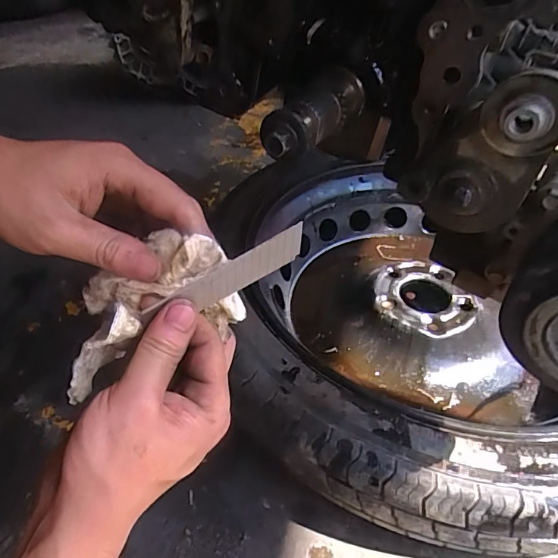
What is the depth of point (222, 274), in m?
0.242
